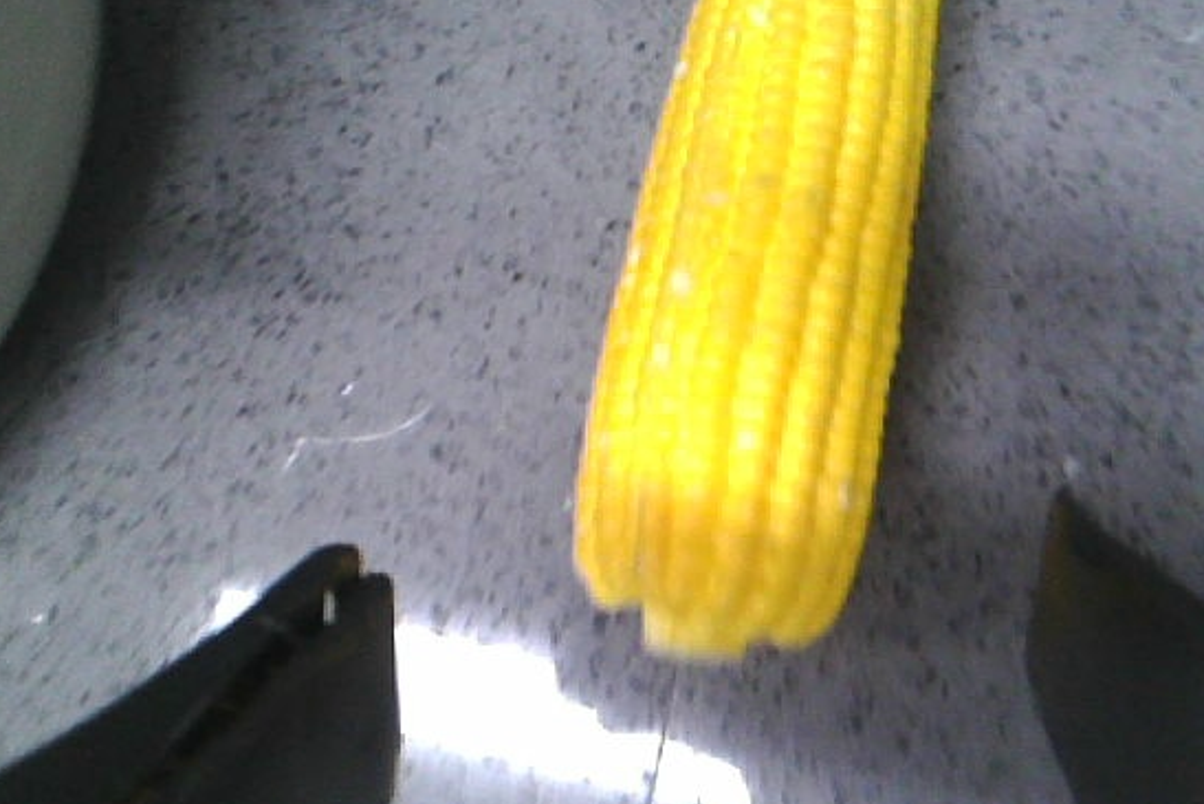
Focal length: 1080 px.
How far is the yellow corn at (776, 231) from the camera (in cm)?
19.3
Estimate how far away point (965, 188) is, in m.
0.23
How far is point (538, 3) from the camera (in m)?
0.24
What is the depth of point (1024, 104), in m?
0.23
